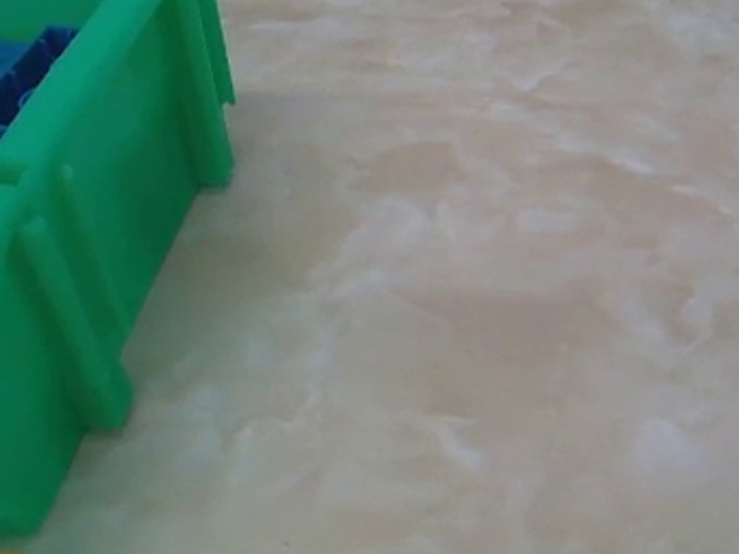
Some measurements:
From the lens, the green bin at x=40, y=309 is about 170 mm away.
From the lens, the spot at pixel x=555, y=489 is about 194 mm away.
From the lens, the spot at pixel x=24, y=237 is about 157 mm away.
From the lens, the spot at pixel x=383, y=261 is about 249 mm away.
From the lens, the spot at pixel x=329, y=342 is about 229 mm away.
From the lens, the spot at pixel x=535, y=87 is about 305 mm away.
